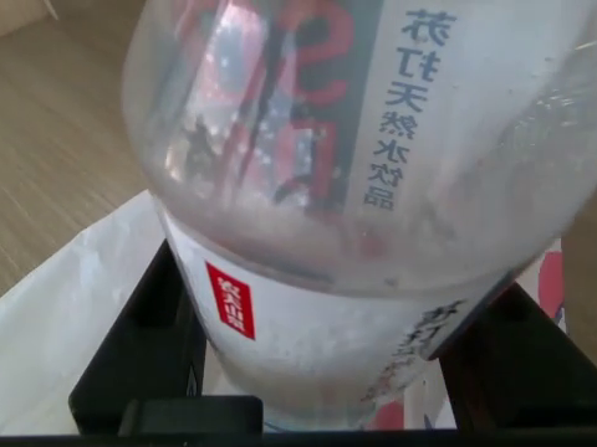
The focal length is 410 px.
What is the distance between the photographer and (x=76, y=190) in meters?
0.290

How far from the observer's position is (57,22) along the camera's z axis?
17.53 inches

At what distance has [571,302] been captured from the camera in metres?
0.222

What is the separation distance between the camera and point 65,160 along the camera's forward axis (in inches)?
12.22

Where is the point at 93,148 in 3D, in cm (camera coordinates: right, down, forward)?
(-16.8, -6.2, 31.8)

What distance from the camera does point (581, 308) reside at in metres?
0.219

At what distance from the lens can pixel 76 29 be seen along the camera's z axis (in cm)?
44.1

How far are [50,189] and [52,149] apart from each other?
0.047m

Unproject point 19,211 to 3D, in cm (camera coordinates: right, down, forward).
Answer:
(-20.5, -0.9, 28.0)

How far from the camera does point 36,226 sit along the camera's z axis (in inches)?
10.65

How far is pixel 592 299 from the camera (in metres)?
0.223

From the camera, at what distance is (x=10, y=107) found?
35.7cm

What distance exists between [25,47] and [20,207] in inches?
9.96

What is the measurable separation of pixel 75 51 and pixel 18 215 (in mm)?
228

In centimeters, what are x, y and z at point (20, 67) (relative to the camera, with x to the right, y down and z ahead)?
(-29.2, -16.4, 39.9)

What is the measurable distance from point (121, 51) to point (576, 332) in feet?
1.482
